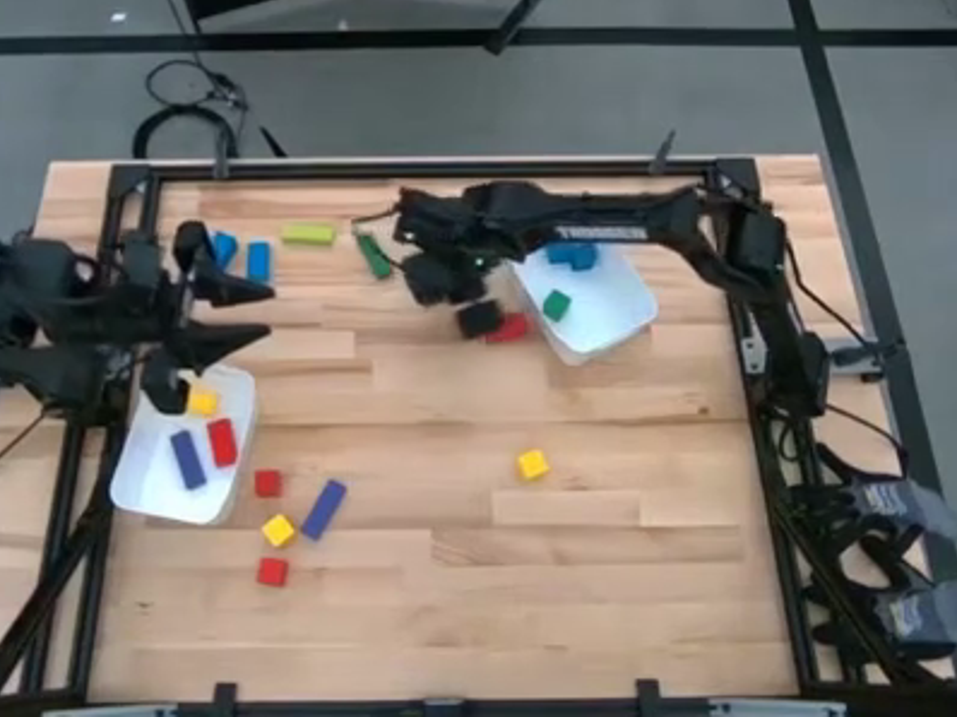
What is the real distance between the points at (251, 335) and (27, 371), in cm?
37.0
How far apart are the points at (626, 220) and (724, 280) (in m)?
0.11
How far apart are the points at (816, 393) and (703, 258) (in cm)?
31.6
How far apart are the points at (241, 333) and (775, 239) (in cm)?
51.1
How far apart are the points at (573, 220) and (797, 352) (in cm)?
32.0
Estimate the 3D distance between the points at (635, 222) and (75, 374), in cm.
66.1
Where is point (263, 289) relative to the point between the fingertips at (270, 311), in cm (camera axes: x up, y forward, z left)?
2.0, 0.9, 0.9
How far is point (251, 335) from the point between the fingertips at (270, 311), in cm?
3.1
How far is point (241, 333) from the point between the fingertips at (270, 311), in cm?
3.7
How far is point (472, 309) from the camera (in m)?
0.96
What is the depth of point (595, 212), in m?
0.77
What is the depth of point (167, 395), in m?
0.65
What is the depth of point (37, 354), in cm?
89.9
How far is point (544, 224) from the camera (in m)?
0.79
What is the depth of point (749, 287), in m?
0.73
